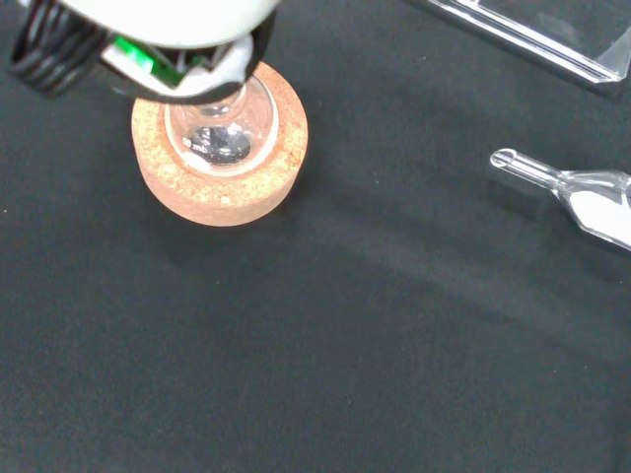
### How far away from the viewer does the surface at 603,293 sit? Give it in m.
0.325

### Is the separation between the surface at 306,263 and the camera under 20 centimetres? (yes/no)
No.

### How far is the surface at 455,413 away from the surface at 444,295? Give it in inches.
2.2

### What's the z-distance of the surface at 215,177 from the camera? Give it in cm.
26.6

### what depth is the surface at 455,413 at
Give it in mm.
288

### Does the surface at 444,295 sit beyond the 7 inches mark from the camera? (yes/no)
Yes.

